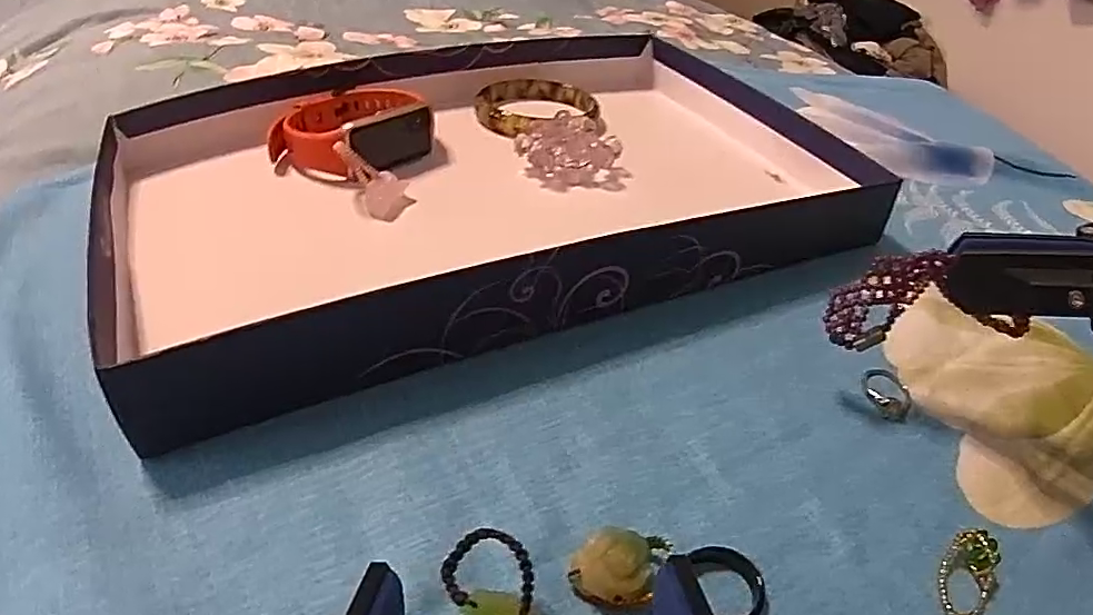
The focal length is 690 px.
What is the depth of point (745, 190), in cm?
28.6
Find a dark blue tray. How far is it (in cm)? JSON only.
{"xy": [497, 341], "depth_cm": 19.6}
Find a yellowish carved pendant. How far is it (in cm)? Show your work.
Position in the image: (610, 562)
Opposite edges: (601, 607), (625, 529)
Size in the image = √((625 − 601)² + (607 − 529)²) = 82 px
True size ≈ 1.7 cm
Distance = focal length × true size ÷ size in the image = 690 × 1.7 ÷ 82 = 14.3 cm
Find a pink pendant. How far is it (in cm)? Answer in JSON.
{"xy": [379, 200], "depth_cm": 24.4}
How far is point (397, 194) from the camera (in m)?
0.250
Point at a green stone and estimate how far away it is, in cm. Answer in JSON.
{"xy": [966, 568], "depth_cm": 15.4}
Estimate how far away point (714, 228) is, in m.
0.207
